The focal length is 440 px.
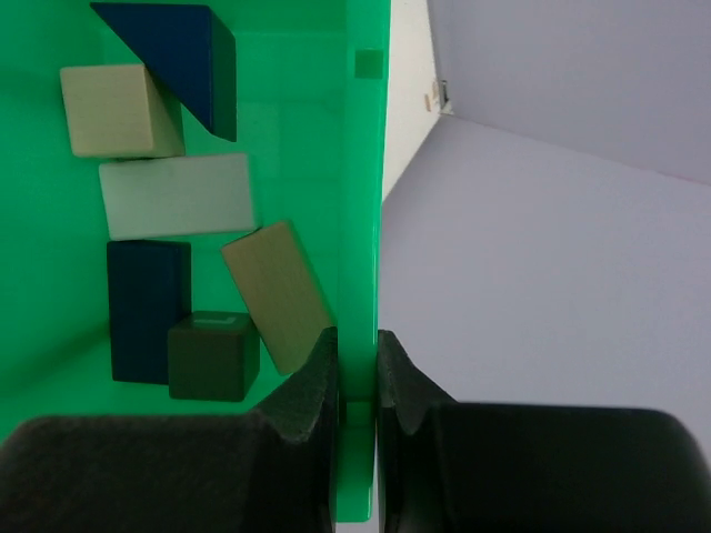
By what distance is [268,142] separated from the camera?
0.669 ft

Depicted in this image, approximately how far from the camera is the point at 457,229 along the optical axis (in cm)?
58.3

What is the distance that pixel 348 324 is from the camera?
0.109 meters

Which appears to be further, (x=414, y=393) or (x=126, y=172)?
(x=126, y=172)

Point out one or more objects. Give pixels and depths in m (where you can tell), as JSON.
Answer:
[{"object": "dark grey-brown wooden cube", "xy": [212, 354], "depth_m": 0.191}, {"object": "green plastic bin", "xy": [361, 167], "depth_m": 0.103}, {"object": "tan wooden bar", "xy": [274, 292]}, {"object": "dark blue wooden block", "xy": [147, 305]}, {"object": "pale whitish wooden slab", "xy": [178, 194]}, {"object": "blue roof-shaped wooden wedge", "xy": [167, 50], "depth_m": 0.174}]

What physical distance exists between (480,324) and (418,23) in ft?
1.234

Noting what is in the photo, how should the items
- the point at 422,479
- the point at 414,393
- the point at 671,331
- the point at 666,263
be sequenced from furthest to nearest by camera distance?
the point at 666,263, the point at 671,331, the point at 414,393, the point at 422,479

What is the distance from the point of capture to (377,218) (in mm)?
105

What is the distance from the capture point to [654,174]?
556 mm

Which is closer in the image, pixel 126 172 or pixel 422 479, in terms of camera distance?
pixel 422 479

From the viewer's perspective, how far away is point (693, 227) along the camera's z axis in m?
0.503

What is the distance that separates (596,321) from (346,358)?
44.9 cm

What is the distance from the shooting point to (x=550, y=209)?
22.22 inches

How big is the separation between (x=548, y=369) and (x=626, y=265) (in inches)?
6.25

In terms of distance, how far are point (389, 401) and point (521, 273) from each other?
48.0 cm

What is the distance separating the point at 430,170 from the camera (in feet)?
2.138

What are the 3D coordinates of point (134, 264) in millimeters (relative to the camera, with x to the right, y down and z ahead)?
(-105, -4, 198)

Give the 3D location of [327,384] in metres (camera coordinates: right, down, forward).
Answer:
(-0.008, 0.023, 0.092)
